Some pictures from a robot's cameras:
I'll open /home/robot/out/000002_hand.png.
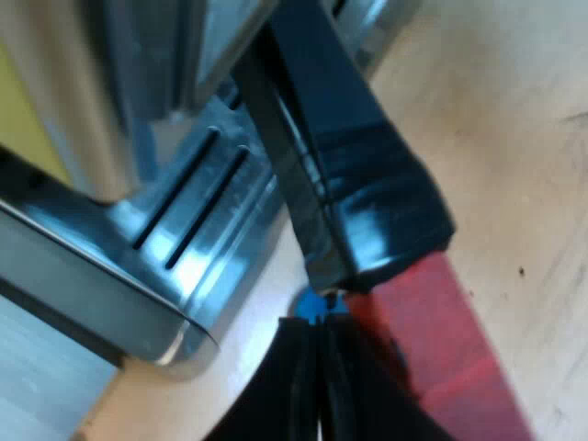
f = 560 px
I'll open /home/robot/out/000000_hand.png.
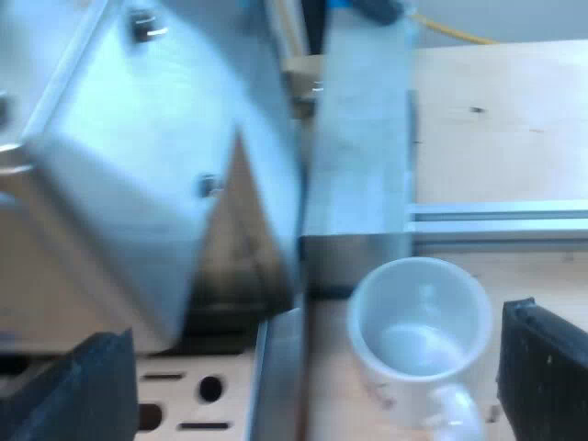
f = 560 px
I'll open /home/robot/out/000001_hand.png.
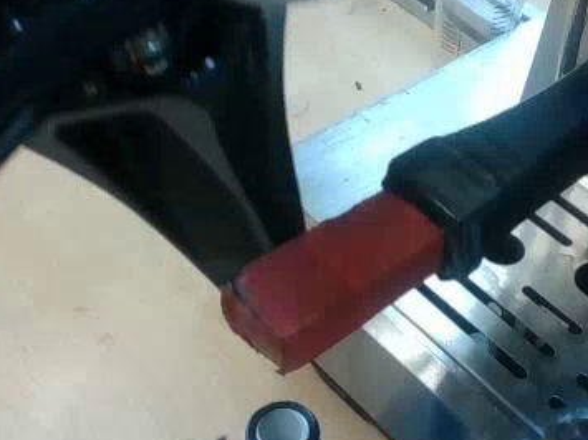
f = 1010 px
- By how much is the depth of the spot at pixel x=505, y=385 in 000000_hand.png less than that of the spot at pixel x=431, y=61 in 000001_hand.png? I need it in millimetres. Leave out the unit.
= 474
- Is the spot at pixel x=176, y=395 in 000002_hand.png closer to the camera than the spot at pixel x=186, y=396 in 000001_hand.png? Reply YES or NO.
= YES
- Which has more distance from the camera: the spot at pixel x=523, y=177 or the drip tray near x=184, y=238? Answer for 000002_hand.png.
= spot at pixel x=523, y=177
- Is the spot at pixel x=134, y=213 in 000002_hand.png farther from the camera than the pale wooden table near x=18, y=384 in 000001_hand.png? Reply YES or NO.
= NO
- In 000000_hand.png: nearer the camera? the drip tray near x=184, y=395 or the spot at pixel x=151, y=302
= spot at pixel x=151, y=302
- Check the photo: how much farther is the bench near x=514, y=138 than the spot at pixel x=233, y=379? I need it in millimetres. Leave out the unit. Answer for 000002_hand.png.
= 85
